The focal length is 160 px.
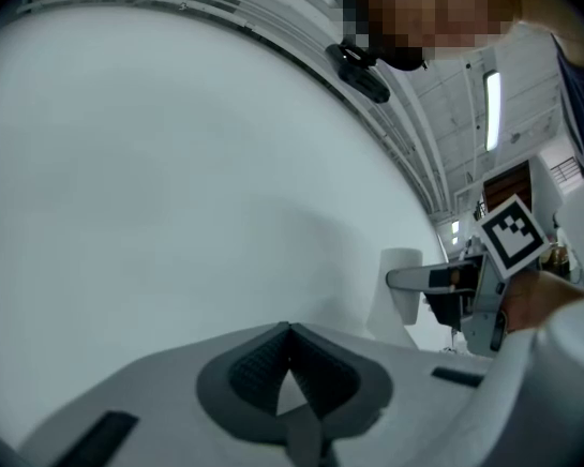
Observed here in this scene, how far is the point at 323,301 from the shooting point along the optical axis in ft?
0.69

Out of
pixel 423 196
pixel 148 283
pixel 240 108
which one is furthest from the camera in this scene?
pixel 423 196

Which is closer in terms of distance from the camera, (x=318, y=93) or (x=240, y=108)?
(x=240, y=108)

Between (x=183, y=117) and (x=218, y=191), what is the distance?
4.99 inches

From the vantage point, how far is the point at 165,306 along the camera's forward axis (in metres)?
0.10

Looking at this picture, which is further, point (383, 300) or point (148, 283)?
point (383, 300)

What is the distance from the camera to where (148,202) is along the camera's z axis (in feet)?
0.40

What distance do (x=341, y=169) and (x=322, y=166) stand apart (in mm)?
93

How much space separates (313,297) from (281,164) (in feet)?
0.69

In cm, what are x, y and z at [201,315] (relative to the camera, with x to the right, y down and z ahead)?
(-7.8, 7.0, 11.9)

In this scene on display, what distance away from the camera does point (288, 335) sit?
3.68 inches

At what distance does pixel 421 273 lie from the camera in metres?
0.15

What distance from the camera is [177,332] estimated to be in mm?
102

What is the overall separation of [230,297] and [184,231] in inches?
2.97

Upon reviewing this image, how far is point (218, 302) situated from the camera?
0.434 ft

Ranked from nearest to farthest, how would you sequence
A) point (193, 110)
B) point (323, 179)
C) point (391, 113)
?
point (193, 110) → point (323, 179) → point (391, 113)

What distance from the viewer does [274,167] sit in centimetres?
24.4

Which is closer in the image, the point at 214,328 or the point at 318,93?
the point at 214,328

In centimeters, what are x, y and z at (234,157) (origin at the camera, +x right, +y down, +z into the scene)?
(-7.7, -10.2, 20.1)

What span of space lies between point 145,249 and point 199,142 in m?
0.14

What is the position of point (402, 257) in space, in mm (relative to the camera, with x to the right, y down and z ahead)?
(146, 31, 188)

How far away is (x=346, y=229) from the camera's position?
31.4cm

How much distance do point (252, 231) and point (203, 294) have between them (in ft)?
0.28
